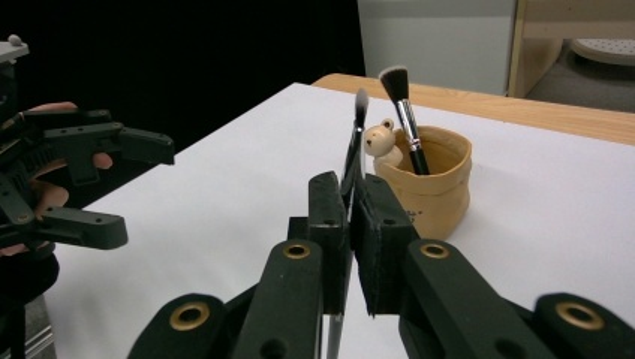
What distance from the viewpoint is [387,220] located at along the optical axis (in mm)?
79

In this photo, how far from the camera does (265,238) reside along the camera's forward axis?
0.340 meters

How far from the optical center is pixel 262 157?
1.538 ft

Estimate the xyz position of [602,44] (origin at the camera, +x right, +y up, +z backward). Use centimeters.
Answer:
(131.0, 62.1, -148.2)

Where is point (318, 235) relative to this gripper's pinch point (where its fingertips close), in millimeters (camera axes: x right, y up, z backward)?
(-8, -7, 33)

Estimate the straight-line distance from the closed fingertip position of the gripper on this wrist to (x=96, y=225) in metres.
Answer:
0.146

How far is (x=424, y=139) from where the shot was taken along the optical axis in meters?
0.294

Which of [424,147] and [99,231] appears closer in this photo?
[99,231]

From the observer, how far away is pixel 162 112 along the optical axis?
3.510ft

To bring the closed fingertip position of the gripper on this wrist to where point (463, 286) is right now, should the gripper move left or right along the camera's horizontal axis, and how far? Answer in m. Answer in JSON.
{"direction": "right", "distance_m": 0.018}

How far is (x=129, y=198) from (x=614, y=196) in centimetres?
56.0

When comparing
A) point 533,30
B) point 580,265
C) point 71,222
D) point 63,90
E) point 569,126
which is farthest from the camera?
point 533,30

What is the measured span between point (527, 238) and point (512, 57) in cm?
133.4

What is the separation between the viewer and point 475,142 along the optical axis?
14.88 inches

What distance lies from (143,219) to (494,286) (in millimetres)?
401

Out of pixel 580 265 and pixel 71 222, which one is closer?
pixel 71 222

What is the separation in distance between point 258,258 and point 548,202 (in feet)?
0.895

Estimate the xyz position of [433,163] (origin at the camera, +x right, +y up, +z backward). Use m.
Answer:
(0.107, 0.014, -0.299)

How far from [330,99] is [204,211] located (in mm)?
292

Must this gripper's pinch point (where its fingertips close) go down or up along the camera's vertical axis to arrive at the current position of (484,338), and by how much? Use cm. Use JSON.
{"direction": "down", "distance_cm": 1.7}

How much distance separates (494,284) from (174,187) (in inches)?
15.99

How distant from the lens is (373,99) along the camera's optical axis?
52.1cm

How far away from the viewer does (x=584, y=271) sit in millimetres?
234

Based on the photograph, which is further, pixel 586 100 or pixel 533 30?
pixel 586 100

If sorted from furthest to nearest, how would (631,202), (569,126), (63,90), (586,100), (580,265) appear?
(586,100)
(63,90)
(569,126)
(631,202)
(580,265)

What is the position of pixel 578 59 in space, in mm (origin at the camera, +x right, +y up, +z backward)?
(1350, 621, -1662)

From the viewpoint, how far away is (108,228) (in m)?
0.181
